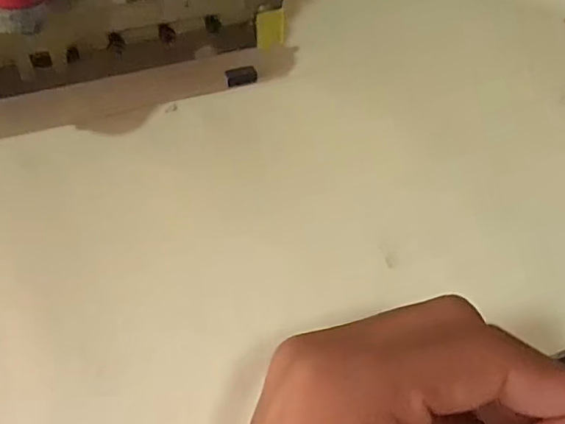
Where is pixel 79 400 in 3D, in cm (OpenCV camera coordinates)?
(-9.4, 8.7, 25.3)

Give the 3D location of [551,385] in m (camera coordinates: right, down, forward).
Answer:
(0.062, 0.040, 0.127)

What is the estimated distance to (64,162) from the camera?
0.354m

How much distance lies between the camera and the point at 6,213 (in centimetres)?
33.3

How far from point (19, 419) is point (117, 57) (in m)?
0.205

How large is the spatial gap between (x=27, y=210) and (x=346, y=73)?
0.247 m

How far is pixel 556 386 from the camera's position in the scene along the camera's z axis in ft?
0.417

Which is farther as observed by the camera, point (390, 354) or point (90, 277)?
point (90, 277)

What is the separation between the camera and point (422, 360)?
0.122 meters

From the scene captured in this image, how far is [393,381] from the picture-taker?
0.120 m

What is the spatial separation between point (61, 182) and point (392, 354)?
0.922 feet

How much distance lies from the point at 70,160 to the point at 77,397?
0.530 feet

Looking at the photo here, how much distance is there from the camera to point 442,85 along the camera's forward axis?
16.81 inches

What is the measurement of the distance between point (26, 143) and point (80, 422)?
0.197m

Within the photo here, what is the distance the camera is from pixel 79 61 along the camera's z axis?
1.038ft

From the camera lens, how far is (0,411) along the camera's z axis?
0.818 feet

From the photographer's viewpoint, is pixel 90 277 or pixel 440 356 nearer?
pixel 440 356

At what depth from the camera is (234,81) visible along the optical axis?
40.8 cm

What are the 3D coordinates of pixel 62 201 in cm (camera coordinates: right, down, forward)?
(-13.4, -0.6, 33.5)

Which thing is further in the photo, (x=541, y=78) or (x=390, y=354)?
(x=541, y=78)

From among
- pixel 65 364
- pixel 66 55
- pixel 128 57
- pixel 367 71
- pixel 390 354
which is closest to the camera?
pixel 390 354

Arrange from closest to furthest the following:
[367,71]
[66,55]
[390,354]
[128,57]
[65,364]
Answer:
[390,354] < [65,364] < [66,55] < [128,57] < [367,71]
